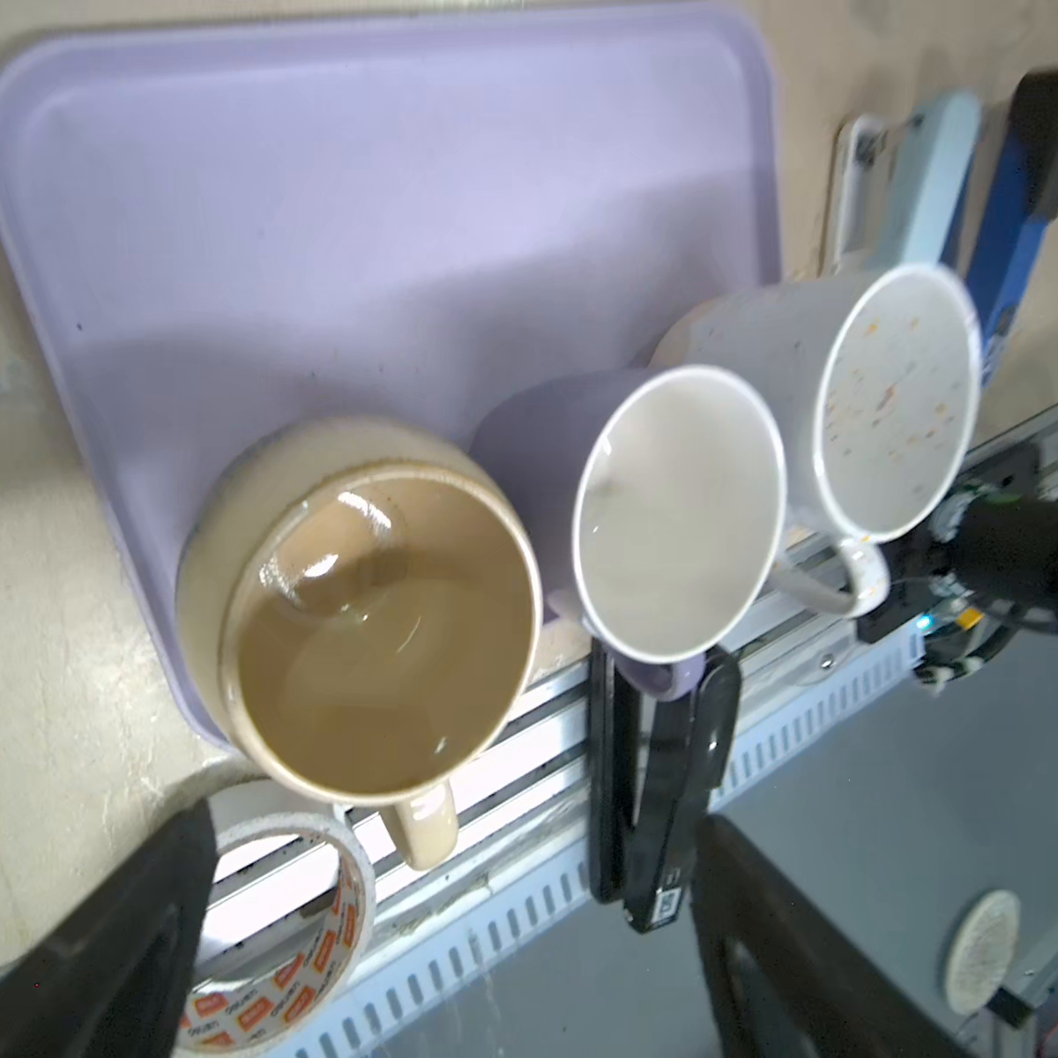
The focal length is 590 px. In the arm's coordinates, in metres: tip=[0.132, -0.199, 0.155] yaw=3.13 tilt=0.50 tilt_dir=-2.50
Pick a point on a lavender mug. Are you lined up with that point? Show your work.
Lavender mug: at (668, 487)
Going straight down, the gripper lands at: (295, 597)
Error right in the image ~ 0.135 m
Error up in the image ~ 0.036 m
Image right, in the arm's axes = (cos(yaw), sin(yaw)) = (cos(3.13), sin(3.13)) = (-1.000, 0.012)
Image up, in the arm's axes = (-sin(yaw), cos(yaw)) = (-0.012, -1.000)
Move = error right * image right + error up * image up = 0.135 * (-1.000, 0.012) + 0.036 * (-0.012, -1.000) = (-0.135, -0.034) m
New position = tip + move = (0.132, -0.199) + (-0.135, -0.034) = (-0.003, -0.233) m
Distance to move = sqrt((-0.135)**2 + (-0.034)**2) = 0.139 m
Lined up (within 0.02 m)? 0.139 >= 0.02, so no
